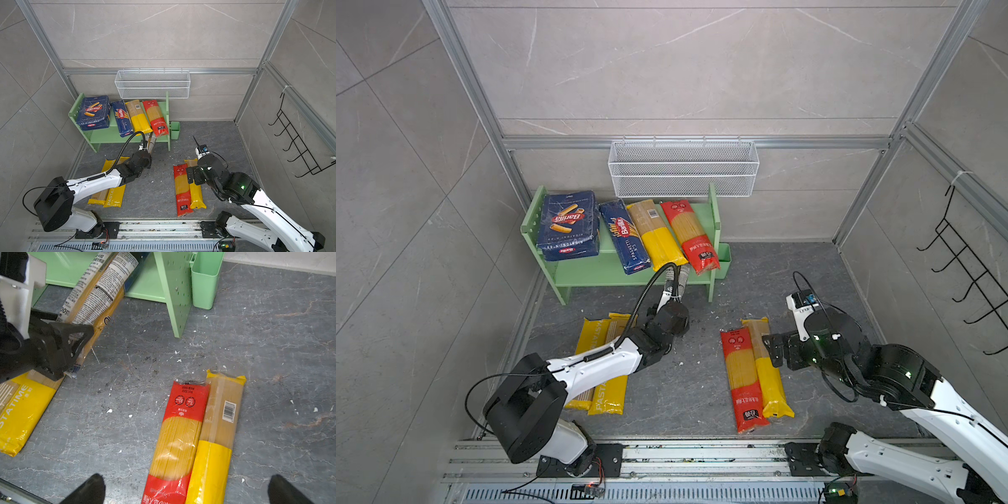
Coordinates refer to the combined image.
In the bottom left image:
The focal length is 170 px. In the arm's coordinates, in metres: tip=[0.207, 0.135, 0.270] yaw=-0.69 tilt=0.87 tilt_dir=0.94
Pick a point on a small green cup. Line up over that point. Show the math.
Small green cup: pixel (206, 276)
Going straight down, the gripper lands at: (198, 468)
Offset right in the picture ~ 0.023 m
Offset up in the picture ~ 0.363 m
Picture right, in the arm's axes = (cos(yaw), sin(yaw)) = (cos(-0.69), sin(-0.69)) = (0.771, -0.637)
Picture up, in the arm's axes = (-sin(yaw), cos(yaw)) = (0.637, 0.771)
Move = offset right * picture right + offset up * picture up = 0.023 * (0.771, -0.637) + 0.363 * (0.637, 0.771) = (0.249, 0.265) m
Target = tip + move = (0.207, 0.135) + (0.249, 0.265) = (0.456, 0.400) m
Length of the move = sqrt(0.249**2 + 0.265**2) = 0.364 m
Already lined up (within 0.02 m)? 0.364 >= 0.02, so no
